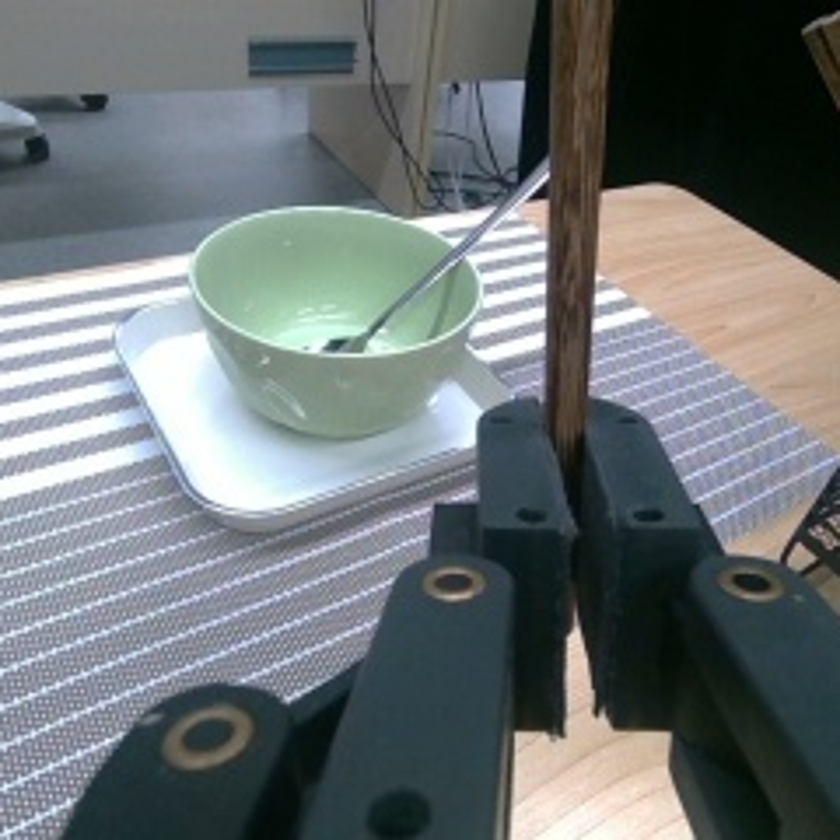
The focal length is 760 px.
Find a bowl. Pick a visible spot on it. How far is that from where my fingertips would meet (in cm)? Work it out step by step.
Where the fingertips would meet: at (545, 470), depth: about 11.4 cm
Bowl: at (302, 271), depth: about 36.3 cm
Forward = object depth - fingertip depth = 36.3 - 11.4 = 24.9 cm
Right of the fingertips: about -9.5 cm
Down from the fingertips: about -7.9 cm
Straight-line distance = sqrt(forward^2 + right^2 + down^2) = sqrt(24.9^2 + (-9.5)^2 + (-7.9)^2) = 27.8 cm
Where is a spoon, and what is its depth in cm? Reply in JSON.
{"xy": [488, 225], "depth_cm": 34.8}
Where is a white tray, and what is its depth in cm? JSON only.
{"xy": [271, 477], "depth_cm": 31.3}
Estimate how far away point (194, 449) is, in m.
0.317
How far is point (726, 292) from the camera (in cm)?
51.1
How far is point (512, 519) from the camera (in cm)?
7.8
